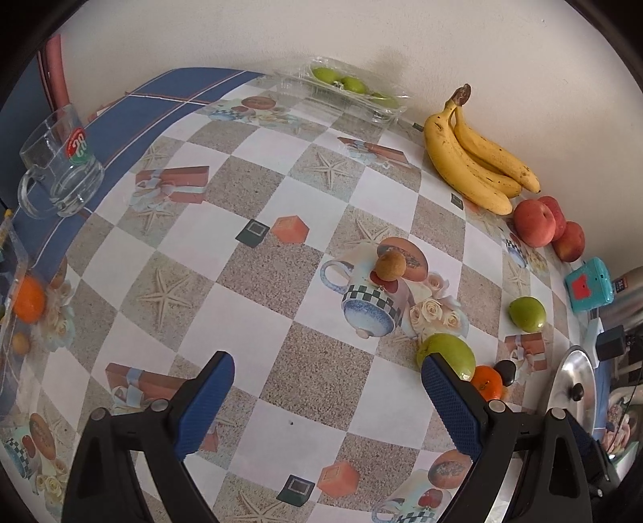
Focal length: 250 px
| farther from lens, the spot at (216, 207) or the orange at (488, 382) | the spot at (216, 207) |
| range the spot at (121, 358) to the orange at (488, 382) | 283mm |
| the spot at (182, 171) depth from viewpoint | 202mm |
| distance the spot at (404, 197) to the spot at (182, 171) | 235mm |
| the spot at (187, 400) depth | 69mm |
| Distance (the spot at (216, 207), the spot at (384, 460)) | 248mm |
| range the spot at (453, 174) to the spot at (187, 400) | 332mm |
